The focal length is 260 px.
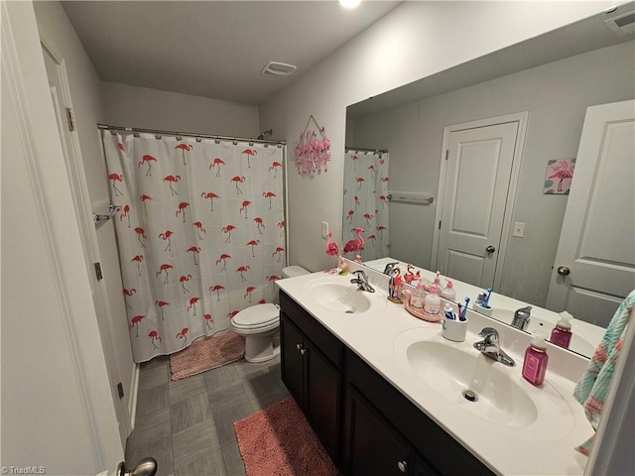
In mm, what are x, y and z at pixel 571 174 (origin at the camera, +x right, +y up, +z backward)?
(866, 218, -879)

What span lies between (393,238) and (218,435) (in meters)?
1.57

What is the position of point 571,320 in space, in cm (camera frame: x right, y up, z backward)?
(90, -29, -91)

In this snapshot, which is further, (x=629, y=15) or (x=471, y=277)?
(x=471, y=277)

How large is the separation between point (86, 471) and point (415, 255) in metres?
1.45

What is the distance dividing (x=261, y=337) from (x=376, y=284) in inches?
43.5

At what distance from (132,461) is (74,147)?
163cm

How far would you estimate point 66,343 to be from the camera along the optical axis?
448 millimetres

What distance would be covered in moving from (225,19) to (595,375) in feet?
6.70

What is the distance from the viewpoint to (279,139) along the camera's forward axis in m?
2.57

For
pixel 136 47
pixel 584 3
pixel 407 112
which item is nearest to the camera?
pixel 584 3

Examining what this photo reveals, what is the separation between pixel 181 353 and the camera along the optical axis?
2.26 m

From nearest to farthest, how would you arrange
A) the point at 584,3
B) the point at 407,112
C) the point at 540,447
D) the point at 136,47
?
the point at 540,447 < the point at 584,3 < the point at 407,112 < the point at 136,47

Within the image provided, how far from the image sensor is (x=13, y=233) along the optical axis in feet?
1.16

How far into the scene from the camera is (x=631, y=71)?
0.75 m

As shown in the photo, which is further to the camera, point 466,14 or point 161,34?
point 161,34

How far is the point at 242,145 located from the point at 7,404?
7.43 feet

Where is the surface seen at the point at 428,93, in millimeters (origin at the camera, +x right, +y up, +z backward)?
(549, 717, -1282)

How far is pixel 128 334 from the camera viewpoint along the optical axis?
77.0 inches

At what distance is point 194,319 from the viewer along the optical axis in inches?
92.7

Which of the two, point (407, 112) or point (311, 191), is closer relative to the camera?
point (407, 112)

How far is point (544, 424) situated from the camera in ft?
2.31

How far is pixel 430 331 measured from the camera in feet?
3.66
